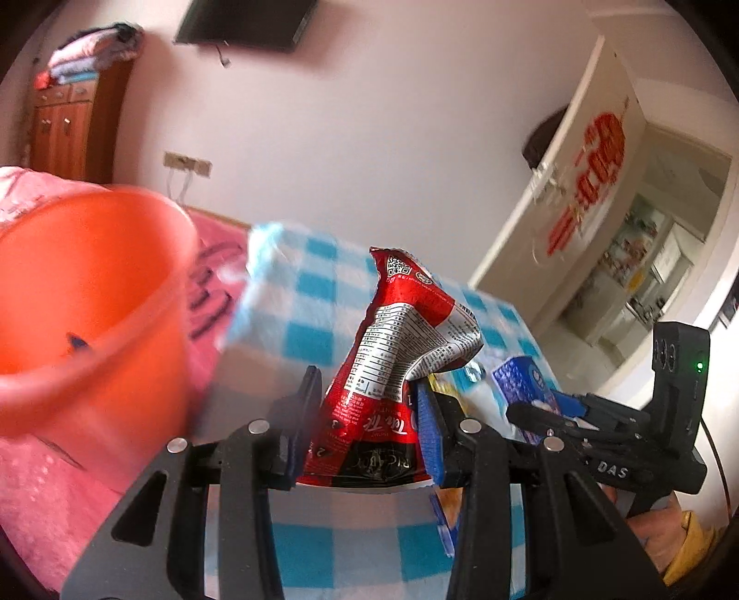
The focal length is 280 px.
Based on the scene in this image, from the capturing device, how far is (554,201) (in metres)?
1.06

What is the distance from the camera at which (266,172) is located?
1.33 metres

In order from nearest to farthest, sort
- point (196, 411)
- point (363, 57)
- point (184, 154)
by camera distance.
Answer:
point (196, 411)
point (363, 57)
point (184, 154)

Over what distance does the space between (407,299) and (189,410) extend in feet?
0.67

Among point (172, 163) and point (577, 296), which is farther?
point (577, 296)

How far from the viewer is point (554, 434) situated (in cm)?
13.7

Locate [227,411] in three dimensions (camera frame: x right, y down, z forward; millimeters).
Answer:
(-117, 93, 208)

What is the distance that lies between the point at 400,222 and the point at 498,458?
1552mm

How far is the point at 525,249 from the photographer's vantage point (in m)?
1.22

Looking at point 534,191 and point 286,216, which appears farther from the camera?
point 286,216

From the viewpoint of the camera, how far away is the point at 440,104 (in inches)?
44.46

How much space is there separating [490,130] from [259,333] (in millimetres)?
1511

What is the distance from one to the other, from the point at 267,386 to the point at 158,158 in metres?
1.75

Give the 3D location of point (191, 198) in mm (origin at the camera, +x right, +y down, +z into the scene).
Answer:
(-1033, -614, 1377)

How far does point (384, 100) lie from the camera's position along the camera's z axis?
112.9cm

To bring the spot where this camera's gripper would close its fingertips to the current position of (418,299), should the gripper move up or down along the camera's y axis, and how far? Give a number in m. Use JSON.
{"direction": "up", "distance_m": 0.035}

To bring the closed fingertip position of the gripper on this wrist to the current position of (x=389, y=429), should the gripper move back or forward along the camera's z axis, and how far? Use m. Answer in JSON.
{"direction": "back", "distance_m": 0.030}

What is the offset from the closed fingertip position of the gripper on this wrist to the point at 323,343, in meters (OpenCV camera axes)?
(-0.048, 0.013, 0.188)

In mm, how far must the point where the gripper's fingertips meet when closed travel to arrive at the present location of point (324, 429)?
38

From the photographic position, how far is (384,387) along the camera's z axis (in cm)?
10.3

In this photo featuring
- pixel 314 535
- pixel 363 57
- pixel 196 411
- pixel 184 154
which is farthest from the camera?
pixel 184 154

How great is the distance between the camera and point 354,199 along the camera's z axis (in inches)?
56.94

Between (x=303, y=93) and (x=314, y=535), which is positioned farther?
(x=303, y=93)

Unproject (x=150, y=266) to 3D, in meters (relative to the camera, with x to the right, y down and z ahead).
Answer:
(-0.194, -0.031, 0.201)

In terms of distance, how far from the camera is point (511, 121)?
114.7cm

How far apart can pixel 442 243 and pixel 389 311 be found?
1597mm

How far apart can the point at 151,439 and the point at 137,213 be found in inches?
7.27
